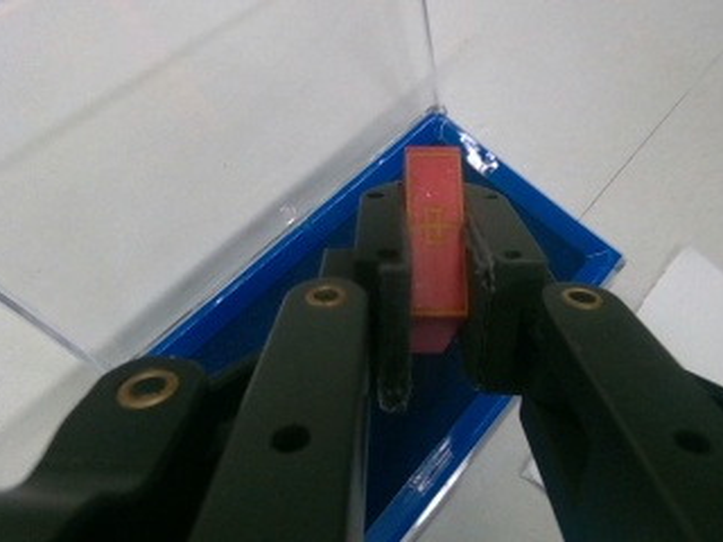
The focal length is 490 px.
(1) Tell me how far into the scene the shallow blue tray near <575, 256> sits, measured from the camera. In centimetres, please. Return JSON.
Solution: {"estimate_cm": 15.7}
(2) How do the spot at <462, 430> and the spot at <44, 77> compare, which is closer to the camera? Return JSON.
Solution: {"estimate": "spot at <462, 430>"}
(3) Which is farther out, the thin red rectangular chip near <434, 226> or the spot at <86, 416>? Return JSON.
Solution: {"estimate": "thin red rectangular chip near <434, 226>"}
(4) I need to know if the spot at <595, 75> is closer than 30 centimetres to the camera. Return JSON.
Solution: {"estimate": true}
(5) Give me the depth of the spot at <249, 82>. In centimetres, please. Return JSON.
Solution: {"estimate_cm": 19.7}
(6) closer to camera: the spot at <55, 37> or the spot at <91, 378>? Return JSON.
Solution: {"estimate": "spot at <91, 378>"}
